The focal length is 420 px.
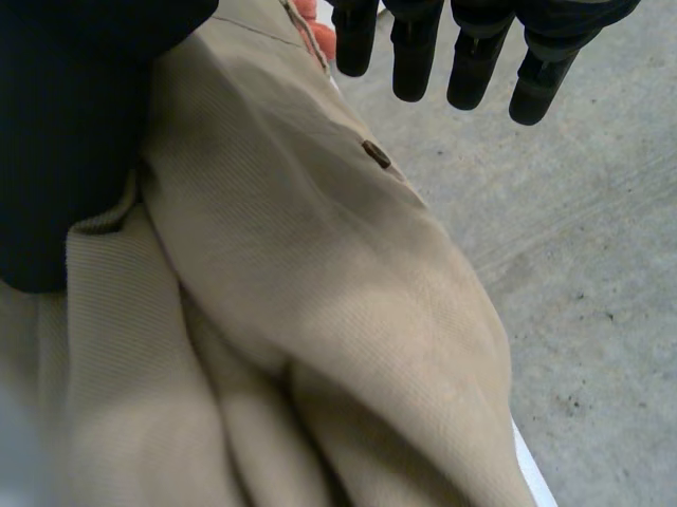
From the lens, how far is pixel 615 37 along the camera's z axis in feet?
1.994

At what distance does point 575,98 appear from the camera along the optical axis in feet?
2.009

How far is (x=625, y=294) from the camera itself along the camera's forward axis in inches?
20.27

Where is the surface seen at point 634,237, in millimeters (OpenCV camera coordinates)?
(382, -17, 527)

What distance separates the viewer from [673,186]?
0.521 metres

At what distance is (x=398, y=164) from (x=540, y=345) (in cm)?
37.4

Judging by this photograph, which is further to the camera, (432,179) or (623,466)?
(432,179)

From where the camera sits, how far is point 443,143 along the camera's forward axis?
70.5 cm

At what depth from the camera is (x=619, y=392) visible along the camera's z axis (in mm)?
491

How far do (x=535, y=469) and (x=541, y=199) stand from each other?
35.7 cm

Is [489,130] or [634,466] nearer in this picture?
[634,466]

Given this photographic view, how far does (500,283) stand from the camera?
596 mm

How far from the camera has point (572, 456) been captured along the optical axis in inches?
19.57

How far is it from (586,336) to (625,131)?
0.942ft

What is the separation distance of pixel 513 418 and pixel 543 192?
1.040 ft

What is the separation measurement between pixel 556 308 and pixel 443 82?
1.417 ft

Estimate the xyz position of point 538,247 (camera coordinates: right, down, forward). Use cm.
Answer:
(28.6, -0.3, 58.2)

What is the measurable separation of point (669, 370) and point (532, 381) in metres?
0.146

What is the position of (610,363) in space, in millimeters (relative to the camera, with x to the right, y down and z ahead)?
(336, 139, 503)

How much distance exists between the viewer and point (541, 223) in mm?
589
